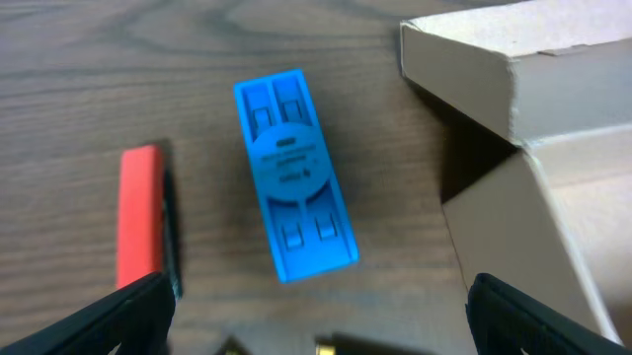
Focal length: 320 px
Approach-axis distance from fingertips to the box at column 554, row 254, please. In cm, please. 3.2 centimeters
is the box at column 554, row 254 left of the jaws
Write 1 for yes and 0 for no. 0
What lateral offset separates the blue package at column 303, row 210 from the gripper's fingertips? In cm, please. 0.9 centimeters to the left
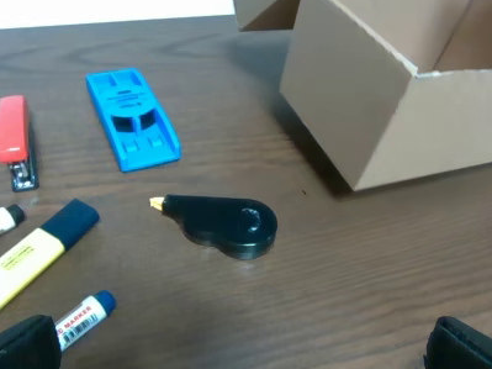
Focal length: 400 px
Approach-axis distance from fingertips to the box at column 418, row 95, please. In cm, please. 16.3 centimeters
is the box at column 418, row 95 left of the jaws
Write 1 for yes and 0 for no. 0
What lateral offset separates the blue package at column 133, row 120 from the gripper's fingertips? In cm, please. 9.3 centimeters to the left
